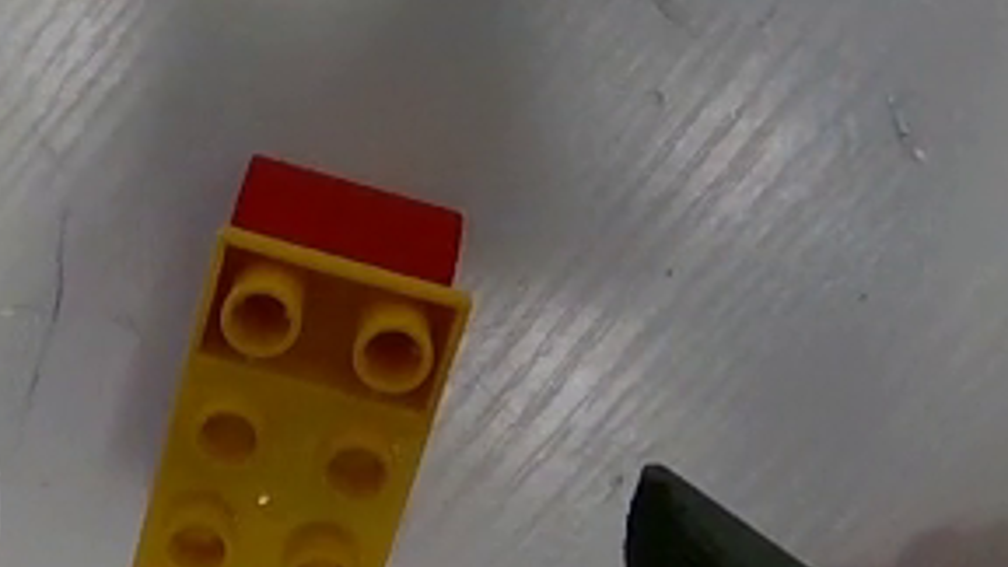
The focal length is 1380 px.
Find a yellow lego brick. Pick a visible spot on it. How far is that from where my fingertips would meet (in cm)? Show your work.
Where the fingertips would meet: pixel (304, 490), depth ≈ 14.9 cm
Yellow lego brick: pixel (320, 351), depth ≈ 17.0 cm
Ahead = object depth - fingertip depth = 17.0 - 14.9 = 2.1 cm
Right of the fingertips ≈ 0.1 cm
Down from the fingertips ≈ -1.5 cm
Total distance = √(ahead² + right² + down²) = √(2.1² + 0.1² + (-1.5)²) = 2.6 cm
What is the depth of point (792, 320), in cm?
20.4
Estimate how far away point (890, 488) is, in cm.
21.3
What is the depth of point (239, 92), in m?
0.195
